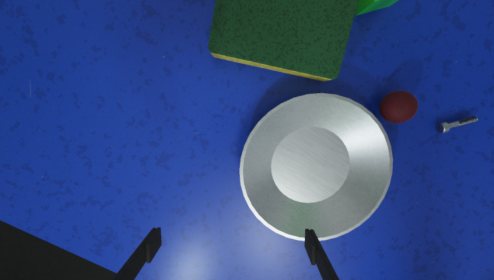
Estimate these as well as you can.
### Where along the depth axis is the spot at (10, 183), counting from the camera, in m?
0.231 metres

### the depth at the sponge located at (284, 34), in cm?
18.4 centimetres

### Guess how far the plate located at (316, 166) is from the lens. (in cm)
22.9 centimetres

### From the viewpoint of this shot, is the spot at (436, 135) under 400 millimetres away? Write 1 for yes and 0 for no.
1

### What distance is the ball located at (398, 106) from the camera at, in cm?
19.6 centimetres

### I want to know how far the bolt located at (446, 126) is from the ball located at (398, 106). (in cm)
6.6 centimetres

